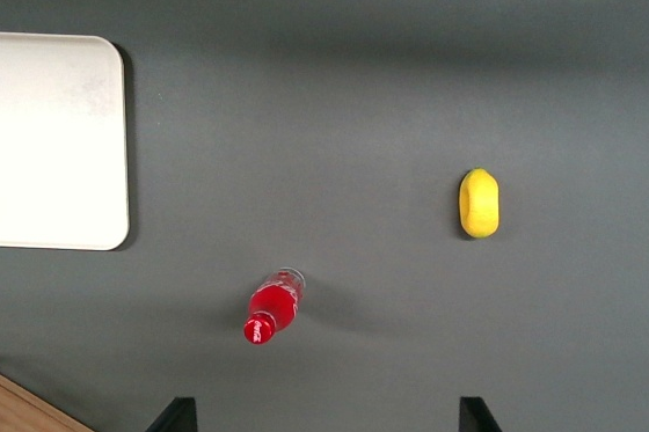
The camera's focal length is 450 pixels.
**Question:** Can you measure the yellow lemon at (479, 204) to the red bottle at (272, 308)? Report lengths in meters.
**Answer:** 0.278m.

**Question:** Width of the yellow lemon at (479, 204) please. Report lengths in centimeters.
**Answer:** 5.3cm.

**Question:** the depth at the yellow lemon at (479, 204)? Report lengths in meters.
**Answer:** 0.545m.

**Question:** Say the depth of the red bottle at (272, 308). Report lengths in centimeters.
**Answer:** 45.5cm.

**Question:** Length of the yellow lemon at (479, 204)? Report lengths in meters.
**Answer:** 0.088m.

